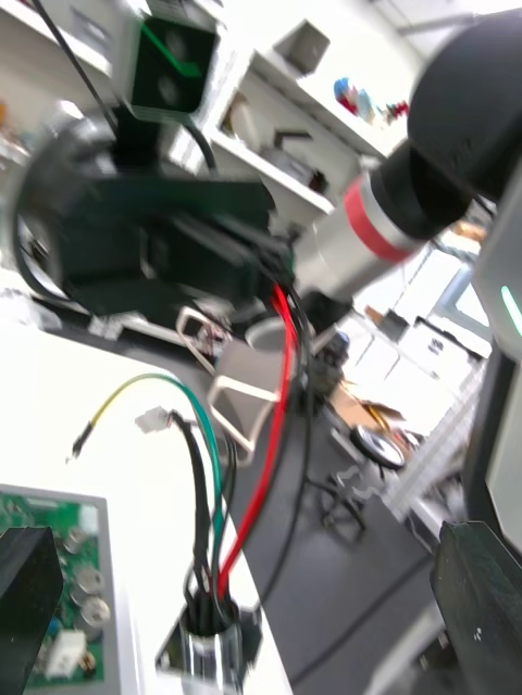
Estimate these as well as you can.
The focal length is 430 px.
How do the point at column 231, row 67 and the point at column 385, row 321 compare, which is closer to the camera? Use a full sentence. Weighing the point at column 231, row 67 against the point at column 385, row 321 for camera distance, the nearer is the point at column 231, row 67.
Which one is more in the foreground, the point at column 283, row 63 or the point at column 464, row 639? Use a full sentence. Looking at the point at column 283, row 63 and the point at column 464, row 639, the camera sits closer to the point at column 464, row 639.
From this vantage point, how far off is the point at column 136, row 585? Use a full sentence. The point at column 136, row 585 has a depth from the camera of 1.6 feet.
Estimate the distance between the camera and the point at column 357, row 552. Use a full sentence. The range from the camera to the point at column 357, row 552 is 7.3 feet.
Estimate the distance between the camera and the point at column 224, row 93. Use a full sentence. The point at column 224, row 93 is at a depth of 6.8 feet.
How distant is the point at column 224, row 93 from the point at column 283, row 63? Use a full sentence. The segment joining the point at column 283, row 63 and the point at column 224, row 93 has a length of 1.6 feet.
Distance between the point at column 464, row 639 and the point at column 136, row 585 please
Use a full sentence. The straight-line distance between the point at column 464, row 639 and the point at column 136, row 585 is 1.7 feet.
